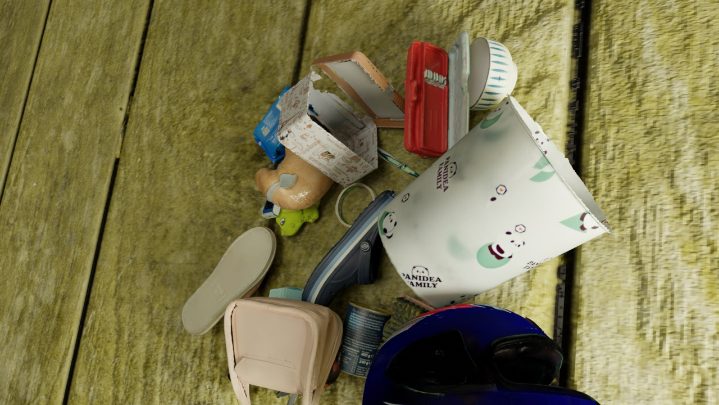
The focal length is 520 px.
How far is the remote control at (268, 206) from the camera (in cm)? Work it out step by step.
Opposite edges: (279, 160), (265, 219)
True size across the view ≈ 12.1 cm
Size in the image = √((279 − 265)² + (219 − 160)²) = 61 px
Depth = focal length × true size / size in the image = 520 × 12.1 / 61 = 103.1 cm
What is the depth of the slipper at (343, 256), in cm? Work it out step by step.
Opposite edges: (394, 192), (303, 300)
True size across the view ≈ 24.6 cm
Size in the image = √((394 − 303)² + (300 − 192)²) = 141 px
Depth = focal length × true size / size in the image = 520 × 24.6 / 141 = 90.7 cm
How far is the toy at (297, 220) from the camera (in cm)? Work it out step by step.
Opposite edges: (276, 221), (319, 212)
True size across the view ≈ 8.7 cm
Size in the image = √((319 − 276)² + (221 − 212)²) = 44 px
Depth = focal length × true size / size in the image = 520 × 8.7 / 44 = 102.8 cm
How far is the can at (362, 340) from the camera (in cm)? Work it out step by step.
Opposite edges: (371, 305), (350, 375)
True size across the view ≈ 12.1 cm
Size in the image = √((371 − 350)² + (375 − 305)²) = 73 px
Depth = focal length × true size / size in the image = 520 × 12.1 / 73 = 86.2 cm
